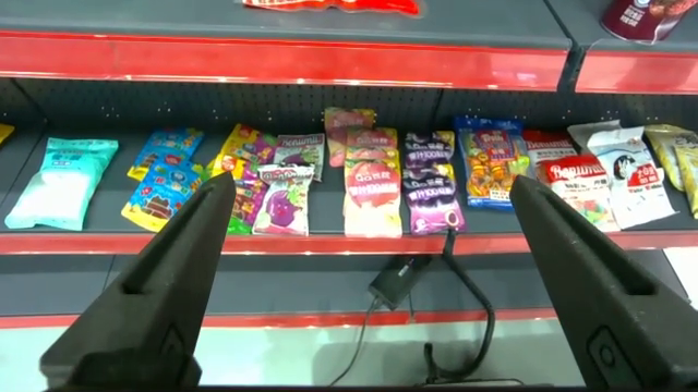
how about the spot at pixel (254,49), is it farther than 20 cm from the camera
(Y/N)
Y.

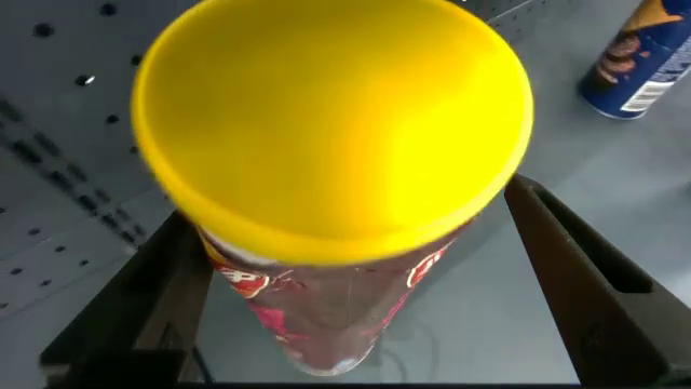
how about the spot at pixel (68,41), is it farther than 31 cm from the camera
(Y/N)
N.

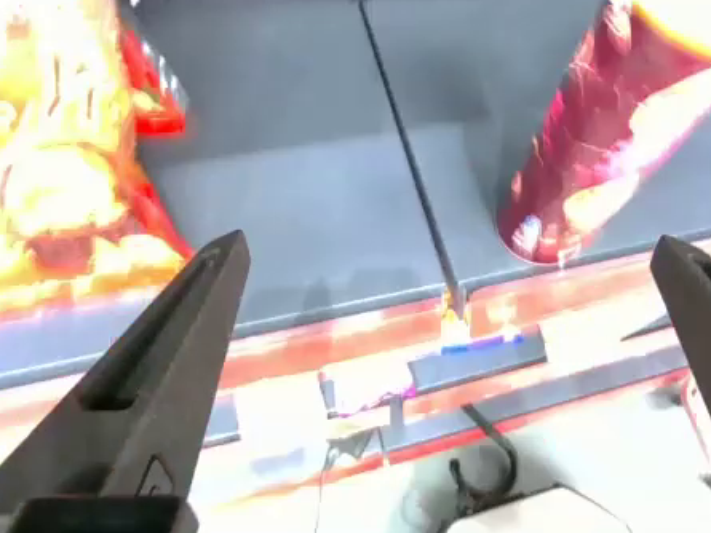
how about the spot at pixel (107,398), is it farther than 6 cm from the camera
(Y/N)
Y.

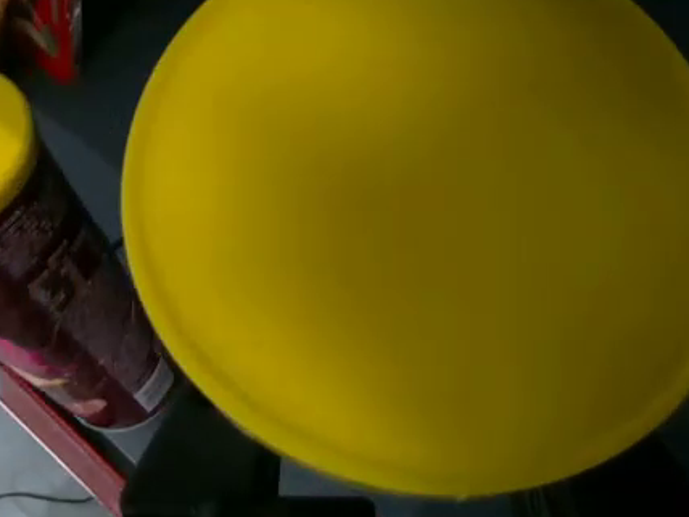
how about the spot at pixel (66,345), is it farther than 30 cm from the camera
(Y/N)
N.

